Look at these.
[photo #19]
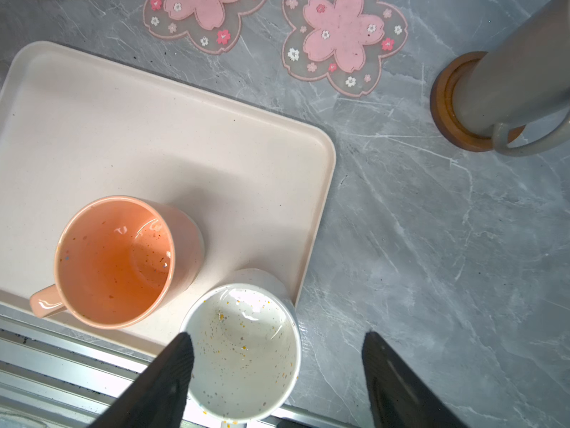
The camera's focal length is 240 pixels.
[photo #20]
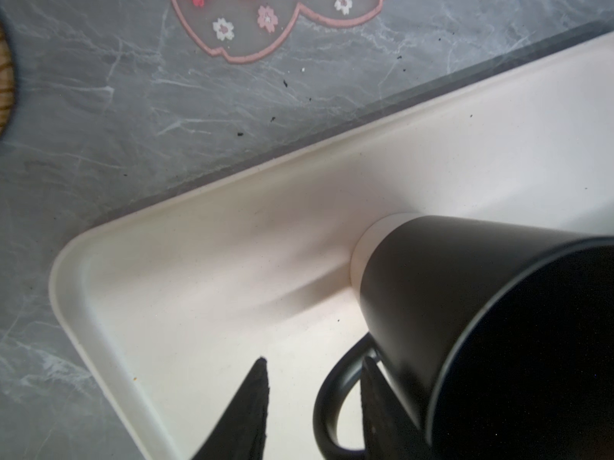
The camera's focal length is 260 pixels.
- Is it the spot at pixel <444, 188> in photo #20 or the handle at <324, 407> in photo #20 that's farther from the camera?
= spot at pixel <444, 188> in photo #20
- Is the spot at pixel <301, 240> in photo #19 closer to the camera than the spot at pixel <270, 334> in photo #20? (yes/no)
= no
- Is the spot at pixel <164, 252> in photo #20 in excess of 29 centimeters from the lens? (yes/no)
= no
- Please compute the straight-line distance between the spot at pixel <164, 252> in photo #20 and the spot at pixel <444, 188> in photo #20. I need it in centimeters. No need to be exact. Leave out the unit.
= 17
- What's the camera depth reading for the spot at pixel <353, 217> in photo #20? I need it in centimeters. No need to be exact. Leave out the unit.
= 16
